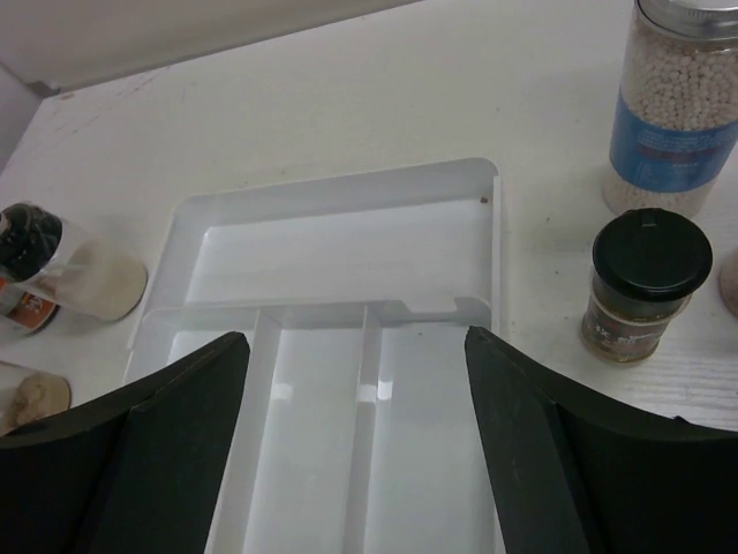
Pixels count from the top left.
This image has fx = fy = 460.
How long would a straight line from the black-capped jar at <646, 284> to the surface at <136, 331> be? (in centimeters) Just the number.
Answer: 32.8
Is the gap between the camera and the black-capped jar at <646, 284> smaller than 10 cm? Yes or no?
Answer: no
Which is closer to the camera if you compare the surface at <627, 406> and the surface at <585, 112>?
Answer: surface at <627, 406>
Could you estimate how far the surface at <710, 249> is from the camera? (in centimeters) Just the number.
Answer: 16.9
